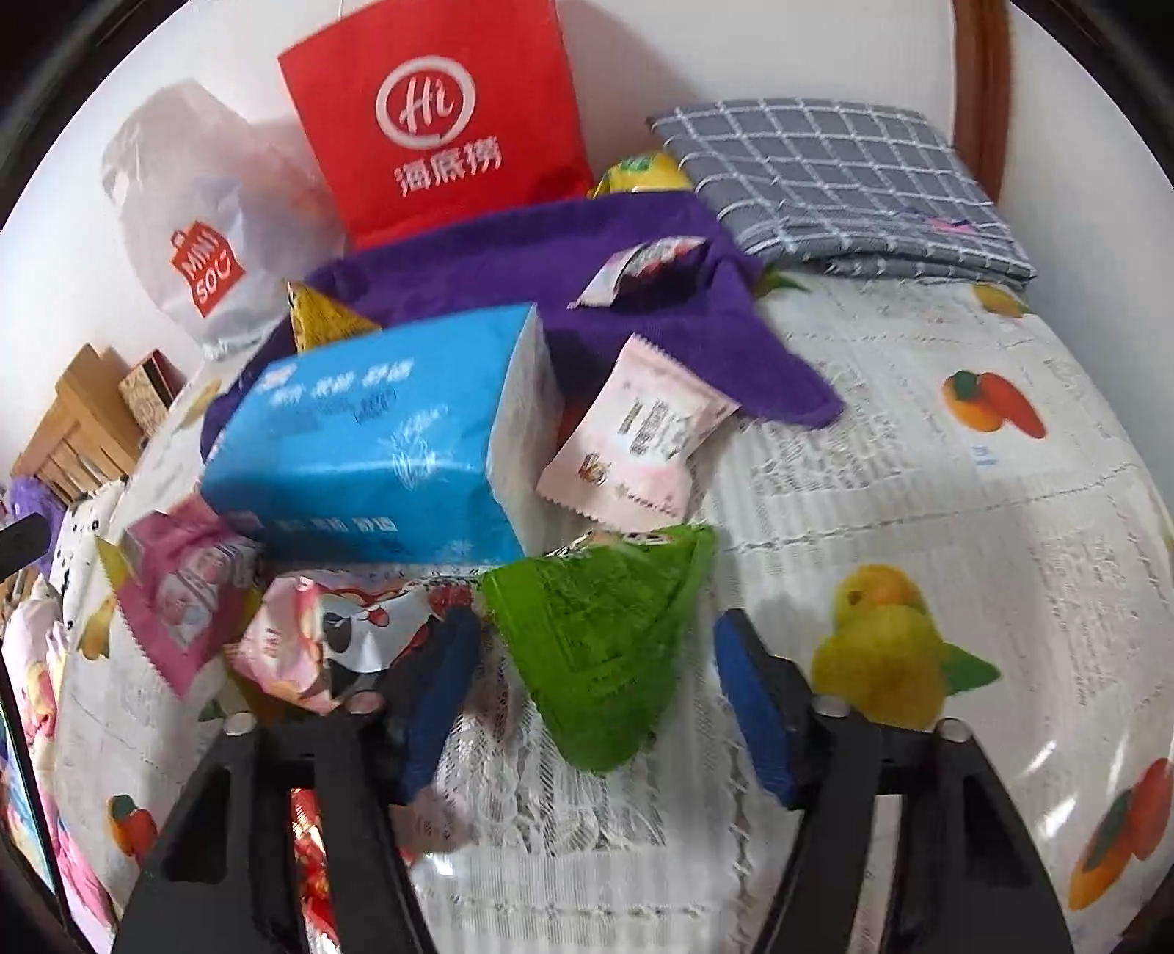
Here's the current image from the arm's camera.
answer left or right: which way must the grey checked cushion at <837, 187> move to be horizontally centred in the image?
left
Does sliding the pink-and-white candy packet at <621, 468> across to the purple cloth at <536, 253> bring it closer to the camera or take it farther from the camera?
farther
Does sliding the green packet at <593, 617> across to the yellow packet at <320, 323> bring it closer to the camera or take it farther from the camera?
farther
In the photo, is the yellow packet at <320, 323> right or left of the purple cloth at <536, 253>?
left
